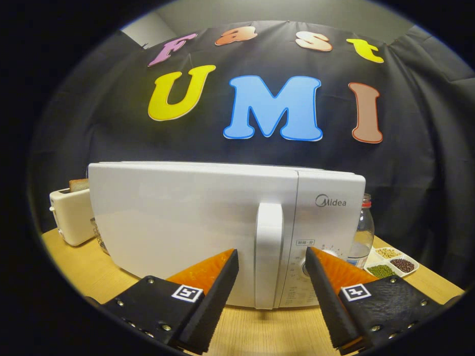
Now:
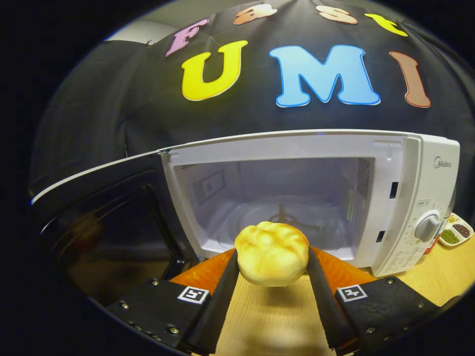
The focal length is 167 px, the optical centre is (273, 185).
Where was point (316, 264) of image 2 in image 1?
on the gripper
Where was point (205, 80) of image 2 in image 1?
[169, 101]
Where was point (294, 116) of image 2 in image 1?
[239, 147]
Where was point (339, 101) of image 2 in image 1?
[281, 136]
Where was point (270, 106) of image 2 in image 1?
[219, 135]
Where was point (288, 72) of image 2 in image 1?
[240, 104]
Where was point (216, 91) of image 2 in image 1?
[175, 115]
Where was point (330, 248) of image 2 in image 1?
hidden
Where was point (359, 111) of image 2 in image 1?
[299, 146]
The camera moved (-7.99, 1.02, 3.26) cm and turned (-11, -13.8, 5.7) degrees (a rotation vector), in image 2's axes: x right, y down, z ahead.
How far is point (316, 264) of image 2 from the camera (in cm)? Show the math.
In image 1: it moves with the camera, so can't triangulate
Estimated depth ≈ 10.6 cm
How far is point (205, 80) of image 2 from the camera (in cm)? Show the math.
In image 1: (169, 101)
Lens distortion: too large to triangulate
Estimated depth ≈ 46.4 cm
